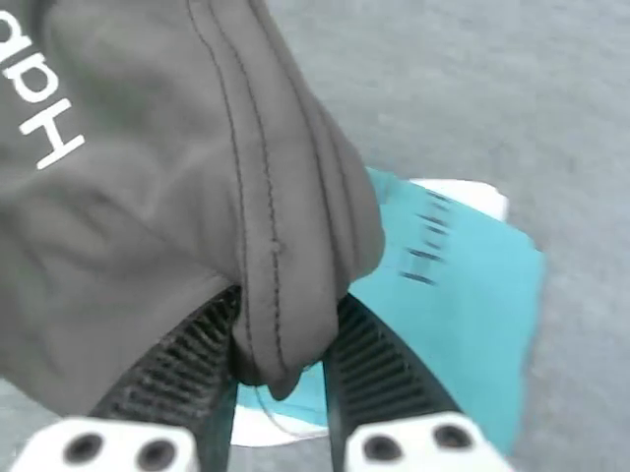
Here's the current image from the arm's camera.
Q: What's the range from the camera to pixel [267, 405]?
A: 23.9 cm.
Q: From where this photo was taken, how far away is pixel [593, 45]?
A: 30.5 cm.
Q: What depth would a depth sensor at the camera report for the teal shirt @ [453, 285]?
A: 23.1 cm.
